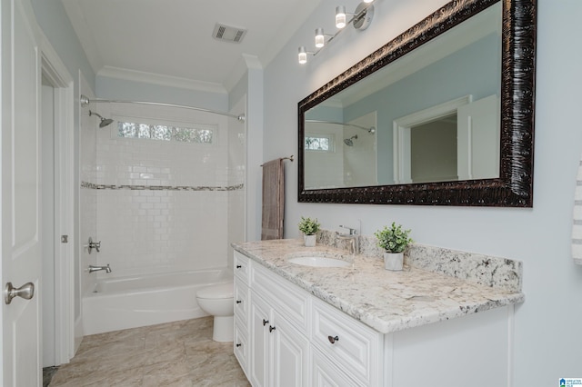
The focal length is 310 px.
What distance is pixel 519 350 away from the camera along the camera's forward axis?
1023 mm

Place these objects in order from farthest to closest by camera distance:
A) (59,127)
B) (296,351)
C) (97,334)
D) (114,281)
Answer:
(114,281)
(97,334)
(59,127)
(296,351)

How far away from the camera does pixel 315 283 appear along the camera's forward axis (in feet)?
3.68

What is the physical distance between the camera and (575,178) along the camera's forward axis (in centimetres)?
88

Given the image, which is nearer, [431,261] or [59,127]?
[431,261]

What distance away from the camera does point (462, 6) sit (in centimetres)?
118

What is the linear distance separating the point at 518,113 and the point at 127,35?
117 inches

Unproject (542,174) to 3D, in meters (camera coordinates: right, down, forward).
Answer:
(0.77, -0.06, 0.96)

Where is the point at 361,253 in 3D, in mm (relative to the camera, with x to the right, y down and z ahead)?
(381, 327, 1684)

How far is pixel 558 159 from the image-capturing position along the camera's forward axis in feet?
3.01

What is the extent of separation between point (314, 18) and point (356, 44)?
617 millimetres

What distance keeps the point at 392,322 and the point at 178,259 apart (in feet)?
11.6

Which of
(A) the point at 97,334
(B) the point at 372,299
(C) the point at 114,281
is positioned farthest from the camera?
(C) the point at 114,281

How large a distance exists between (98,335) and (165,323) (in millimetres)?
537

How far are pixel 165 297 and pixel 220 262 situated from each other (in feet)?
3.69

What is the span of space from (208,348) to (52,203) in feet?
5.23

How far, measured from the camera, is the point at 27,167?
3.89 feet

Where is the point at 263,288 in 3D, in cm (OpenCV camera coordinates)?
(-14, 50, 162)

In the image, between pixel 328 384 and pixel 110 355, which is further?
pixel 110 355

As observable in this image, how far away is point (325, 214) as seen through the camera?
2123mm

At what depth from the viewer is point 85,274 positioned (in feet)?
9.18

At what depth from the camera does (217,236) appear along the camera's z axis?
4.06 metres

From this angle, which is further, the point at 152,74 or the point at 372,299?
the point at 152,74
